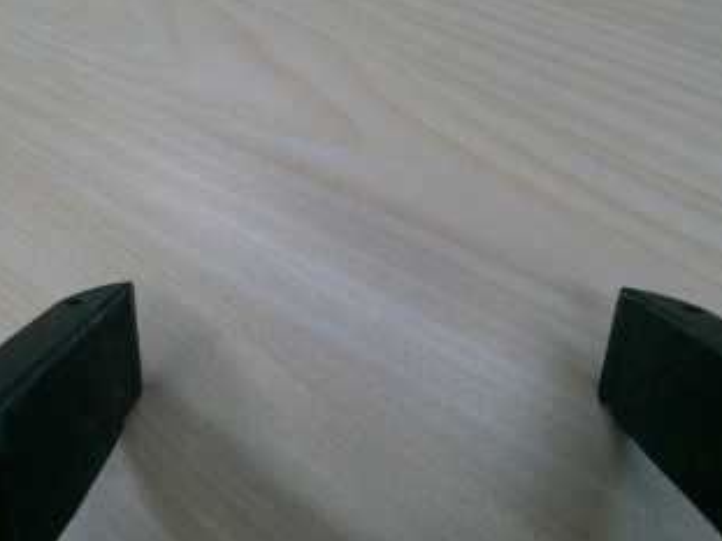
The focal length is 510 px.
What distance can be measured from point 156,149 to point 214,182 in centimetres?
1.9

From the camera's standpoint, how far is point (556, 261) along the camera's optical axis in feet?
0.38

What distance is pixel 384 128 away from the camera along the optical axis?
130mm

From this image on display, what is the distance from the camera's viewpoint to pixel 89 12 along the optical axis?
0.14 m

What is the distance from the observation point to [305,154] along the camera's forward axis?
12.5 centimetres

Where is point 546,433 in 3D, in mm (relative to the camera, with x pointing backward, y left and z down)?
(-99, -35, 31)

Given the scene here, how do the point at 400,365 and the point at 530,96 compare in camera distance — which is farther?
the point at 530,96

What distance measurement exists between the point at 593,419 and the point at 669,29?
0.401 feet

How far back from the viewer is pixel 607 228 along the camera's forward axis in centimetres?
12.1

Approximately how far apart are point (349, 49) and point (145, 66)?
0.189ft

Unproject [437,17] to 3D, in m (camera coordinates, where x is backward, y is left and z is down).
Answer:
(-0.152, -0.023, -0.075)

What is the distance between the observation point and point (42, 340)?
0.201 ft

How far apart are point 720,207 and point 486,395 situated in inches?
3.00

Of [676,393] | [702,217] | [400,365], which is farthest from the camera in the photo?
[702,217]

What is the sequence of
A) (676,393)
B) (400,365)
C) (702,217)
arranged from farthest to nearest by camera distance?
(702,217), (400,365), (676,393)

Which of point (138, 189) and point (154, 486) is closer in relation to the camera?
point (154, 486)

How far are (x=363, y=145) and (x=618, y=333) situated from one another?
0.238 ft

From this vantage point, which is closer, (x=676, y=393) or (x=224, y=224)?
(x=676, y=393)

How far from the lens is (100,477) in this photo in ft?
0.29

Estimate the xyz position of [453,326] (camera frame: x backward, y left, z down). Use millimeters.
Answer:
(-107, -19, 12)

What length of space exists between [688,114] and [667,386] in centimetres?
9.6

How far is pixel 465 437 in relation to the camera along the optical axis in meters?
0.10

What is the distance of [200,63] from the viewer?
0.450 ft
